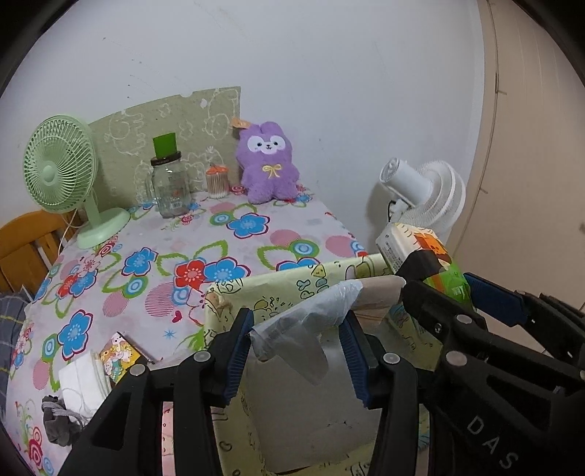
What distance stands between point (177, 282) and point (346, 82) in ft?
2.208

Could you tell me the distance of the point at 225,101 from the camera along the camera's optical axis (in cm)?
45.9

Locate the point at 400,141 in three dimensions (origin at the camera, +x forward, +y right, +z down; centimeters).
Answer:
(67.4, 38.3, -41.6)

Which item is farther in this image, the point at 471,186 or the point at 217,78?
the point at 471,186

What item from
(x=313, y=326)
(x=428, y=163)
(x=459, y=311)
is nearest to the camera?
(x=459, y=311)

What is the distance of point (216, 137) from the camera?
0.512 m

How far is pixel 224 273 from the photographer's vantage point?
1.048 feet

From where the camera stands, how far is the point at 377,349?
0.083m

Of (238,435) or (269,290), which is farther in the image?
(269,290)

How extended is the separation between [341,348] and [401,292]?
0.129m

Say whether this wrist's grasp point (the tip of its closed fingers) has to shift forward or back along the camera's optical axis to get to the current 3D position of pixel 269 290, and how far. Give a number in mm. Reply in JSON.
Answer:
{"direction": "forward", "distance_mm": 44}

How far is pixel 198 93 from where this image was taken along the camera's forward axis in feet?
1.380

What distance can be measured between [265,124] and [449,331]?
0.598 meters

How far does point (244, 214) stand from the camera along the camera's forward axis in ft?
1.528

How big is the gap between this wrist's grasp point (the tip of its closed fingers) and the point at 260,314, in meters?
0.066

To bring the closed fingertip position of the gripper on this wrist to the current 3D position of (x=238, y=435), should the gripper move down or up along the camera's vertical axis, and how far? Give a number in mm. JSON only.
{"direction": "down", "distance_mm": 65}

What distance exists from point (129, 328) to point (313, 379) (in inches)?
10.31

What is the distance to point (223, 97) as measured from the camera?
1.483 ft

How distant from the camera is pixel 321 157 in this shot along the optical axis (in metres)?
0.640

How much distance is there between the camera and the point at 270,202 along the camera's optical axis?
51.2 cm

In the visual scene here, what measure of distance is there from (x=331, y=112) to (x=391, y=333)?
0.605 meters

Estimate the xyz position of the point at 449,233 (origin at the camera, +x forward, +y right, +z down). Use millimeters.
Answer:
(1026, 848, -125)

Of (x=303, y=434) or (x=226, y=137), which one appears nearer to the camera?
(x=303, y=434)

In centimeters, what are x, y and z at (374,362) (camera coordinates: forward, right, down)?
(7.4, 3.0, 4.0)

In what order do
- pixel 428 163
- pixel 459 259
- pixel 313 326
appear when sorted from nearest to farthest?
pixel 313 326 < pixel 428 163 < pixel 459 259

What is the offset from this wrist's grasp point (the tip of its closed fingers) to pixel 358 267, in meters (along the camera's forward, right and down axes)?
(0.062, 0.056, -0.025)

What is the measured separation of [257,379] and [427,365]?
168mm
